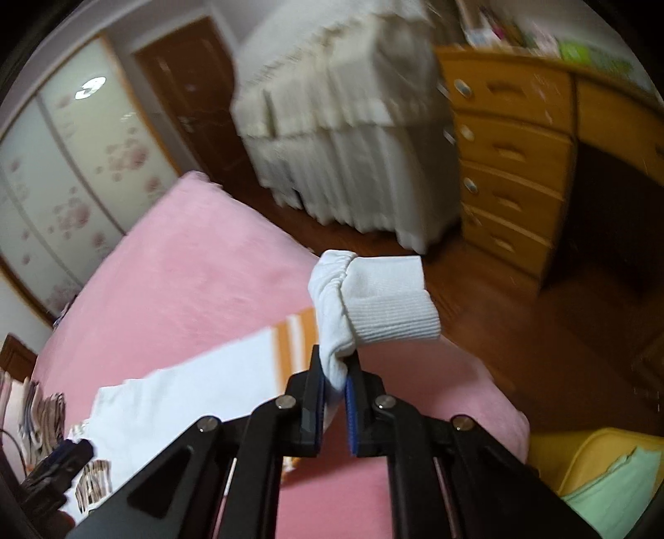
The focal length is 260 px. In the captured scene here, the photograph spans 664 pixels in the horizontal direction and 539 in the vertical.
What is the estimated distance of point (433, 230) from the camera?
35.66 inches

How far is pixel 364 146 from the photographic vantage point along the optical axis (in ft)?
2.56

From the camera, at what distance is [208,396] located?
0.726 ft

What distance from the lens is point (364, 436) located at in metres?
0.07

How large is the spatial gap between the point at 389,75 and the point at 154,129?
6.522 feet

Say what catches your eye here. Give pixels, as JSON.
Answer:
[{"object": "white ribbed cuff", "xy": [386, 303]}, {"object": "yellow container", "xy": [598, 469]}]

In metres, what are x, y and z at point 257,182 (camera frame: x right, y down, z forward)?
(-0.731, -0.980, 2.184)

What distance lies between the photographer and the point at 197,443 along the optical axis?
0.06 m

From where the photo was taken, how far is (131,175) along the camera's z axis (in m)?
1.45

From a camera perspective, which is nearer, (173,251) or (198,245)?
(198,245)

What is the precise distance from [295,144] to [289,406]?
1199 millimetres

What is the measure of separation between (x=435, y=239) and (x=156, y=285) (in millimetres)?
961

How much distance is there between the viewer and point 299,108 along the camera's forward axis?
84.3 cm

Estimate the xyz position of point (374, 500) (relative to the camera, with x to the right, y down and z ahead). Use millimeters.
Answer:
(32, 174, 148)

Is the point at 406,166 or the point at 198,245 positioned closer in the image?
the point at 198,245

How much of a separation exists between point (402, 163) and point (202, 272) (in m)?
0.64

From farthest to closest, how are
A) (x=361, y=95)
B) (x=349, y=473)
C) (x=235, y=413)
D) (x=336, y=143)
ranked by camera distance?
(x=336, y=143) > (x=361, y=95) > (x=235, y=413) > (x=349, y=473)

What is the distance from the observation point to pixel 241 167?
2584 mm
